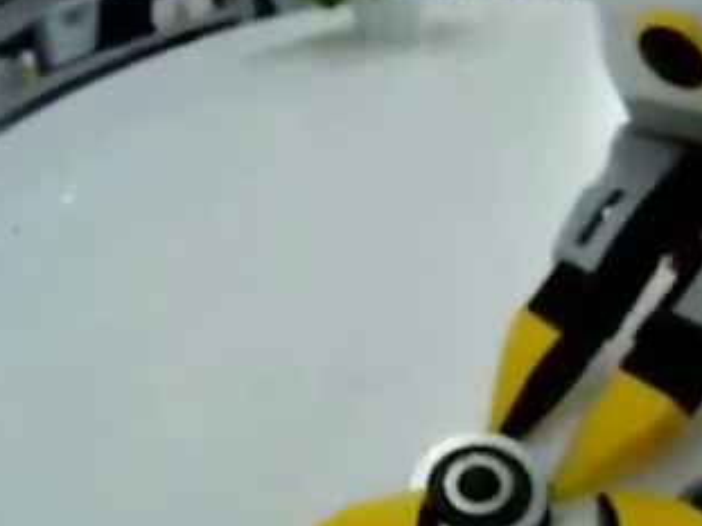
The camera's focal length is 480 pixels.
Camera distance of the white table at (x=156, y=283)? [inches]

Roughly 10.6 inches.

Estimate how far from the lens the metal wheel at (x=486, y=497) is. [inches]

That's 4.8 inches.

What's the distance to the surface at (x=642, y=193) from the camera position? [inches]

The depth is 5.5 inches.

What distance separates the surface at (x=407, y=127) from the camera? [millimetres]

Roughly 401 millimetres.

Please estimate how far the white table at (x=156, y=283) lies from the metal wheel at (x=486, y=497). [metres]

I'd say 0.218 metres.

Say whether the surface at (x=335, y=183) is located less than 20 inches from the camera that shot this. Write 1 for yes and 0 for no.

1

